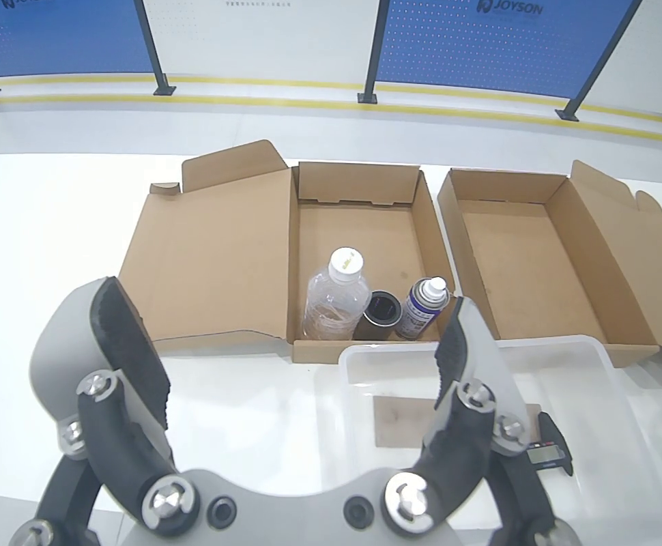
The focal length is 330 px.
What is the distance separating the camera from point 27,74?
6.946ft

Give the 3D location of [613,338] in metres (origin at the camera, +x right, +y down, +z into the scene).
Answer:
(0.402, 0.092, 0.488)

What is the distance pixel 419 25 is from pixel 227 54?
1.240m

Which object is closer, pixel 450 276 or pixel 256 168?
pixel 450 276

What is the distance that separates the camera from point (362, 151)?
2.039 metres

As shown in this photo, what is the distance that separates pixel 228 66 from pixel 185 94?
0.375 meters

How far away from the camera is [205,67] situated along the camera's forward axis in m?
2.201

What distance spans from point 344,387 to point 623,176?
260.3 centimetres

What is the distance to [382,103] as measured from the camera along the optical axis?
91.83 inches

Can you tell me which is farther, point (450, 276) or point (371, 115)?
point (371, 115)

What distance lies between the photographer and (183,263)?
47.4cm

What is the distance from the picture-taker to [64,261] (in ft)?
1.554

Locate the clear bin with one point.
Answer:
(542,342)

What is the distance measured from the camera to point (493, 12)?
6.522 ft

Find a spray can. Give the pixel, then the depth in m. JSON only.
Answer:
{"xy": [425, 306], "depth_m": 0.389}

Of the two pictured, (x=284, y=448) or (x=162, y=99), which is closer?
(x=284, y=448)

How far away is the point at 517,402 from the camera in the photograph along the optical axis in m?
0.091

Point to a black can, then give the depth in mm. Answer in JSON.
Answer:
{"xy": [382, 308], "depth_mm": 421}

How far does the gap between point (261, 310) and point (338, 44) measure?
90.68 inches

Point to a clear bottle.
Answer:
(334,297)

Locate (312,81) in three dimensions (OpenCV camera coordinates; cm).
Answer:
(-12.6, -135.2, 231.2)
